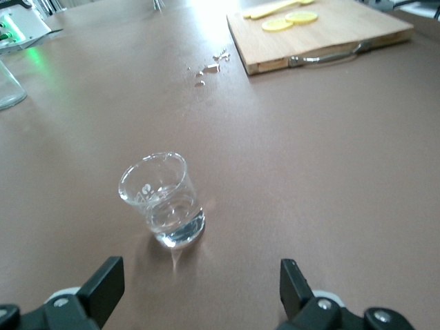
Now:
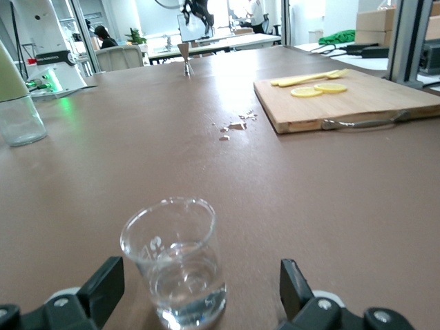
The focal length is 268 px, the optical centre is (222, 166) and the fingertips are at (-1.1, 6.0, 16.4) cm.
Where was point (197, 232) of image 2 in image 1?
[175, 177]
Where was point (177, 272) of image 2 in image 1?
[165, 207]
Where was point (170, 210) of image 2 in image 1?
[153, 164]
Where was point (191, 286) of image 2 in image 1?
[178, 215]
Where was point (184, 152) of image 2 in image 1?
[163, 102]
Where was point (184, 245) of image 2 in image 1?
[168, 187]
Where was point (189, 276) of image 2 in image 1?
[175, 209]
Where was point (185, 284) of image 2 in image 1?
[173, 215]
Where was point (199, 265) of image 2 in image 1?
[181, 200]
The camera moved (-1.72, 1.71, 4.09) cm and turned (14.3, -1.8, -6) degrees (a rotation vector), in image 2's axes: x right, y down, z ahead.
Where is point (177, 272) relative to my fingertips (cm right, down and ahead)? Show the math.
Same point in image 1: (165, 207)
Lens distortion: small
With the camera's turn undone = (165, 207) rotated by (-14.3, 1.8, 6) degrees = (162, 273)
Shift in x = 162 - 177 = -15 px
Pixels from centre = 162 - 222 = -60 px
Depth = (focal length * move right - pixels from centre * move ahead) / shift = (268 * (-1.72) - (-60) * 4.09) / (-15) = (-460.96 - (-245.4)) / (-15) = -215.56 / (-15) = 14.4 cm
Right of the camera = (x - centre x) * depth / focal length = (177 - 222) * 14.4 / 268 = -2.4 cm
Down from the camera = (y - centre y) * depth / focal length = (272 - 166) * 14.4 / 268 = 5.7 cm
Offset = (right, down, depth) - fingertips = (-2.4, 5.7, 14.4) - (-1.1, 6.0, 16.4) = (-1.3, -0.3, -2.0) cm
If I closed now, would that point be between the fingertips? yes
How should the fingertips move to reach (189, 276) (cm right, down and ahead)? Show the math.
Same point in image 1: (175, 209)
Lens distortion: small
With the camera's turn undone = (175, 209) rotated by (-14.3, 1.8, 6) degrees = (172, 276)
Shift in x = 172 - 189 = -17 px
Pixels from centre = 172 - 222 = -50 px
Depth = (focal length * move right - pixels from centre * move ahead) / shift = (268 * (-1.72) - (-50) * 4.09) / (-17) = (-460.96 - (-204.5)) / (-17) = -256.46 / (-17) = 15.1 cm
Right of the camera = (x - centre x) * depth / focal length = (189 - 222) * 15.1 / 268 = -1.9 cm
Down from the camera = (y - centre y) * depth / focal length = (276 - 166) * 15.1 / 268 = 6.2 cm
Offset = (right, down, depth) - fingertips = (-1.9, 6.2, 15.1) - (-1.1, 6.0, 16.4) = (-0.8, 0.2, -1.3) cm
If I closed now, would that point be between the fingertips? yes
